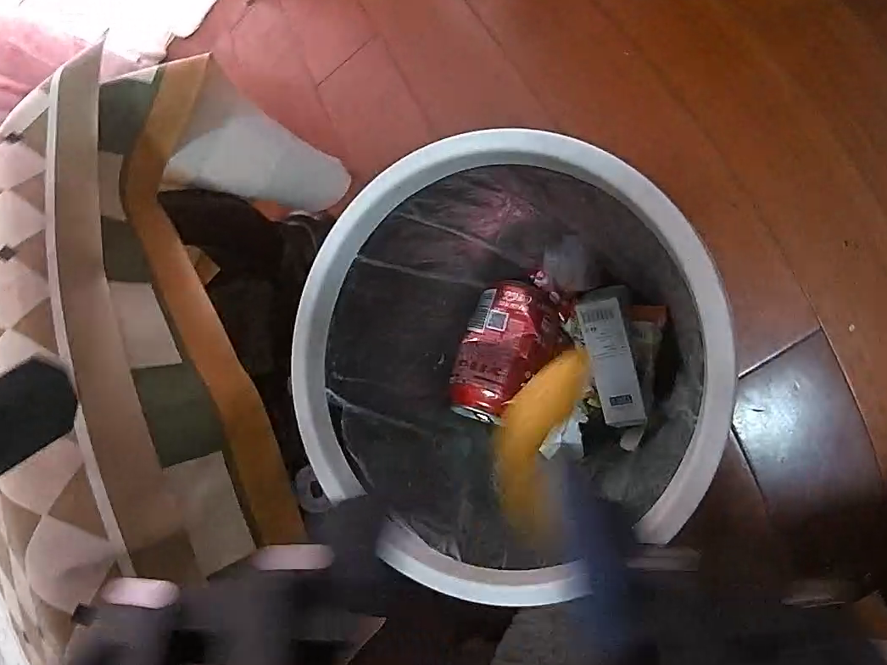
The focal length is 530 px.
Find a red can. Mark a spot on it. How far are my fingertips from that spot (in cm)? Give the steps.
Where the fingertips would meet: at (479, 468), depth ≈ 12.9 cm
Red can: at (516, 332), depth ≈ 40.5 cm
Ahead = object depth - fingertip depth = 40.5 - 12.9 = 27.6 cm
Right of the fingertips ≈ 3.0 cm
Down from the fingertips ≈ -3.0 cm
Straight-line distance = √(ahead² + right² + down²) = √(27.6² + 3.0² + (-3.0)²) = 27.9 cm
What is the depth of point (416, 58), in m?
0.603
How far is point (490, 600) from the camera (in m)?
0.248
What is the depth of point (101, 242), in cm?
32.0
